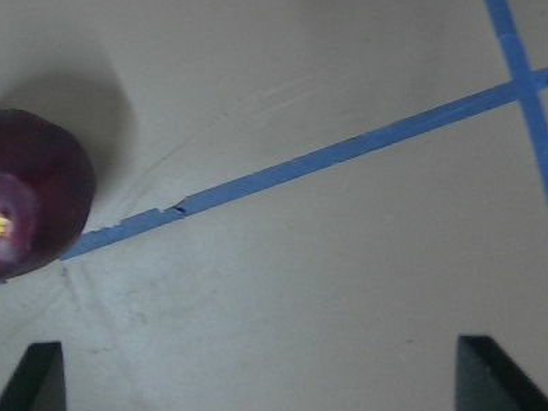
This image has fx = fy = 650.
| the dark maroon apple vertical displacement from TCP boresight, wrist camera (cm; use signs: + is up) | 2 |
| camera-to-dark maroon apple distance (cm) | 25 |
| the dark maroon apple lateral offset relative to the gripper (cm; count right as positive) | -9 |
